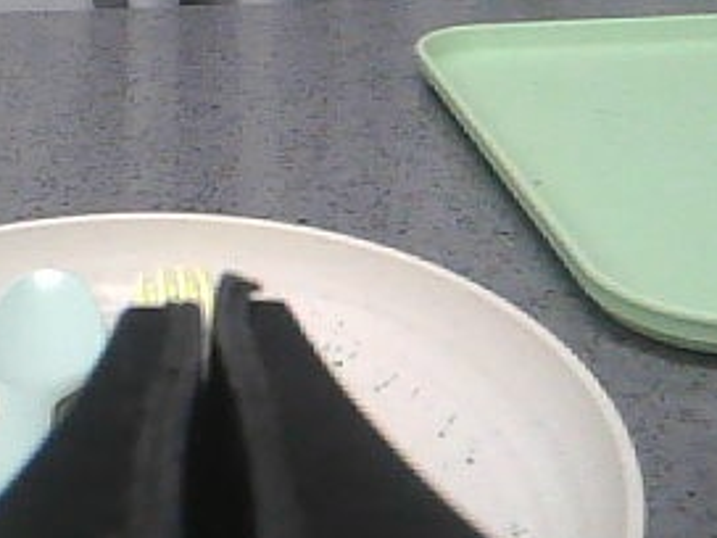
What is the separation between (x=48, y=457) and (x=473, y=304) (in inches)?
8.82

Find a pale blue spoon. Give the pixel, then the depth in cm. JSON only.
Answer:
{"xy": [32, 344], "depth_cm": 31.1}

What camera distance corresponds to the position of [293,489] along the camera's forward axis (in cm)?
8.7

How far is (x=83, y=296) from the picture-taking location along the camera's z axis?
1.082ft

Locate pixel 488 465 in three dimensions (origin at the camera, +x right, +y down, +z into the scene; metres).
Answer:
(0.027, 0.040, 0.287)

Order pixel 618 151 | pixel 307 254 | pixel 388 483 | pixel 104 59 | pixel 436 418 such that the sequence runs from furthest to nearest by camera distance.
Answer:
pixel 104 59
pixel 618 151
pixel 307 254
pixel 436 418
pixel 388 483

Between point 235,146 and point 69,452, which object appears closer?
point 69,452

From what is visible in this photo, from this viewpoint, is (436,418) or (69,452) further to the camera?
(436,418)

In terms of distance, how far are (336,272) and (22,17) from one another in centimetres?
35.5

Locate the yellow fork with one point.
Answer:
[177,288]

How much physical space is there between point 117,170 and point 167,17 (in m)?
0.20

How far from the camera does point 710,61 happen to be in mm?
559

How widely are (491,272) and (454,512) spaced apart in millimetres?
299

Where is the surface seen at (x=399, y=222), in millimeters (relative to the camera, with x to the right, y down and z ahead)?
(13, -15, 411)

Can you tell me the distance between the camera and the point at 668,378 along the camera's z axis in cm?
33.4

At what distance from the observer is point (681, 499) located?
0.29 meters

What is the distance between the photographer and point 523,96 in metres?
0.52

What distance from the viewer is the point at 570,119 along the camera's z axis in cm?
49.2

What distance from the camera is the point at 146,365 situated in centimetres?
10.6
